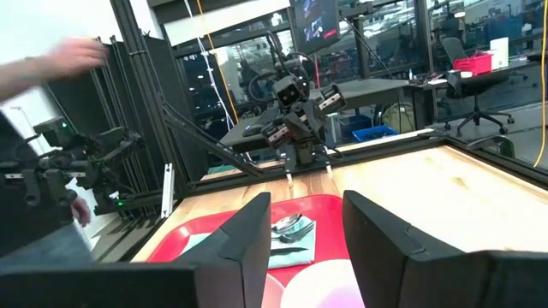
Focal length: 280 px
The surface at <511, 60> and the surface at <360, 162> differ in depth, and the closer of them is the surface at <360, 162>.
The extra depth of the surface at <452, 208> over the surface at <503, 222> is 6 centimeters.
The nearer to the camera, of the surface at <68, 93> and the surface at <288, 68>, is the surface at <288, 68>.
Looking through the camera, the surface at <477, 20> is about 318 centimeters away.
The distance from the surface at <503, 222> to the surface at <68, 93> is 268 centimeters.
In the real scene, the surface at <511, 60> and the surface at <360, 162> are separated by 235 centimeters, point to point.
